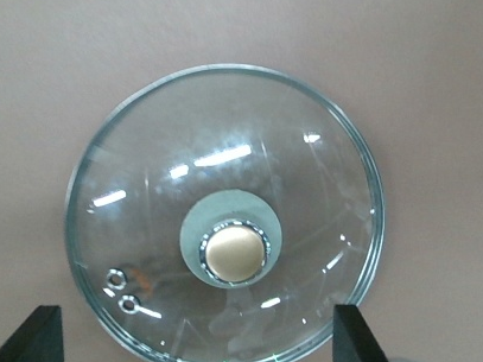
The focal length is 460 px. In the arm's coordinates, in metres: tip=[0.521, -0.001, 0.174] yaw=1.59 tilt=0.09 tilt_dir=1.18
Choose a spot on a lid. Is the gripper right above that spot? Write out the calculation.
Lid: at (226, 198)
Where the gripper would land: (196, 220)
Gap right in the image ≈ 0.019 m
Gap up in the image ≈ 0.012 m
Image right, in the arm's axes = (cos(yaw), sin(yaw)) = (cos(1.59), sin(1.59)) = (-0.019, 1.000)
Image up, in the arm's axes = (-sin(yaw), cos(yaw)) = (-1.000, -0.019)
Move = gap right * image right + gap up * image up = 0.019 * (-0.019, 1.000) + 0.012 * (-1.000, -0.019) = (-0.012, 0.019) m
New position = tip + move = (0.521, -0.001) + (-0.012, 0.019) = (0.509, 0.018) m
Distance to move = sqrt((-0.012)^2 + 0.019^2) = 0.022 m
Lined up (within 0.02 m)? 0.022 >= 0.02, so no
